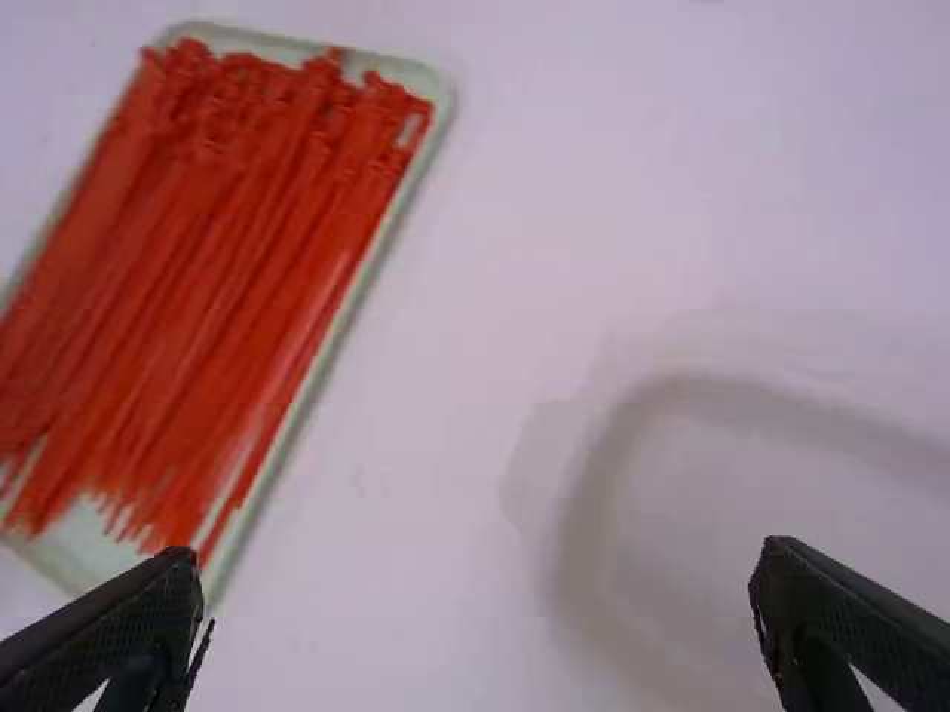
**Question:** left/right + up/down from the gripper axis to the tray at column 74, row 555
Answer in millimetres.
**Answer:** left 239 and down 178

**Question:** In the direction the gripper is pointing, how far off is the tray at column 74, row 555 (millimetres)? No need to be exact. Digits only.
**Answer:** 185

